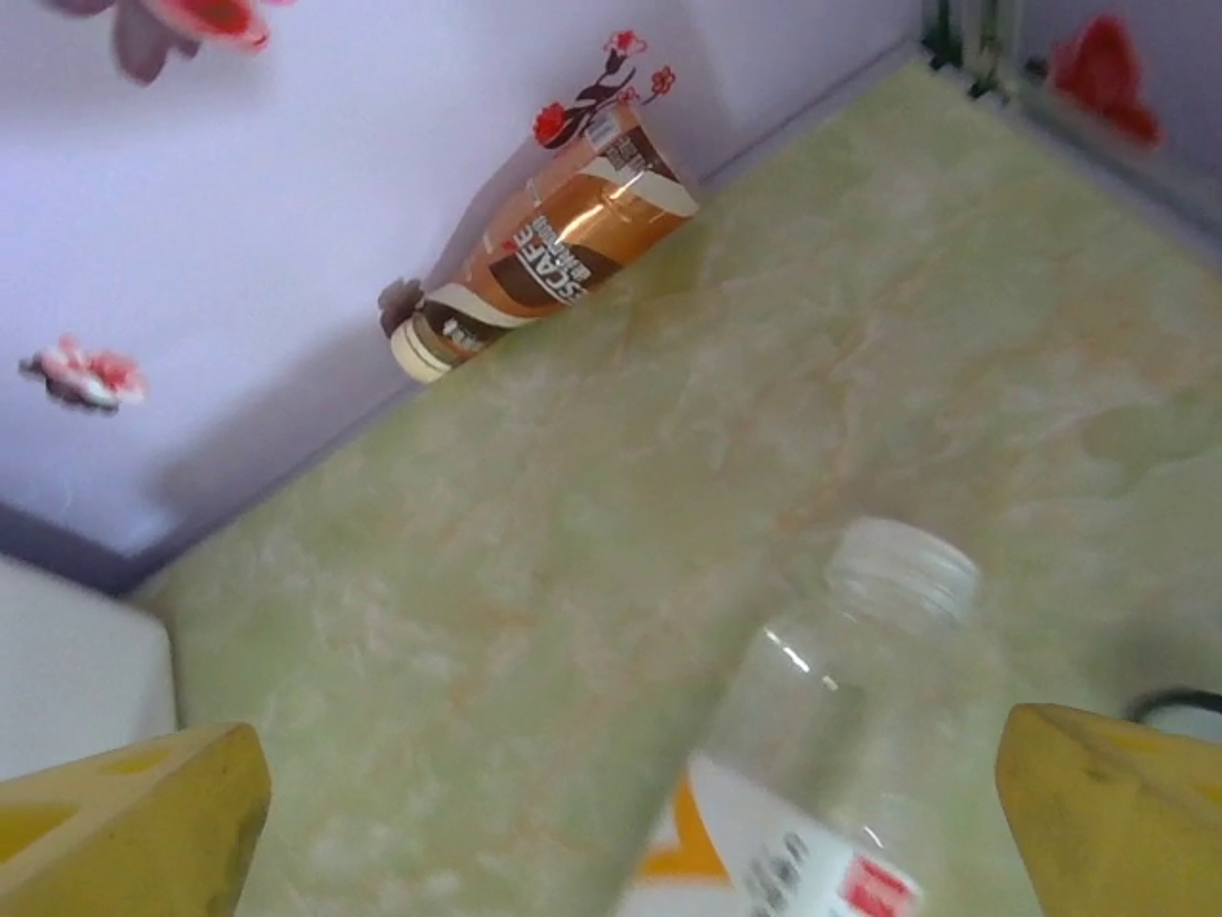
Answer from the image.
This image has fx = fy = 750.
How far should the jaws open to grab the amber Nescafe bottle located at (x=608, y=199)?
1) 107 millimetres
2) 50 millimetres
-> 2
